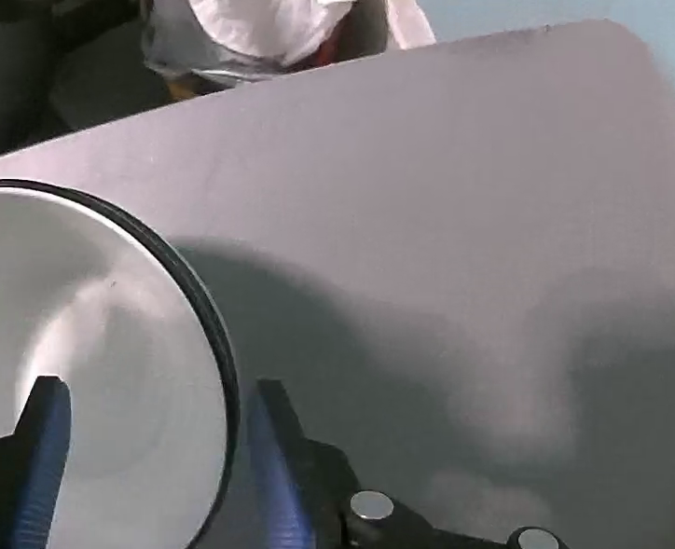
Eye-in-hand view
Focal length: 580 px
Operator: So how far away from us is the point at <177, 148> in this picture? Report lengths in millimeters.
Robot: 189
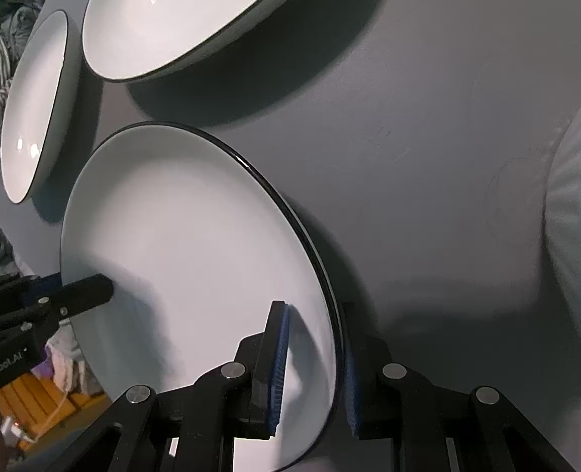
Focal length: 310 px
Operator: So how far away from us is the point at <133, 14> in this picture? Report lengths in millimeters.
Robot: 133
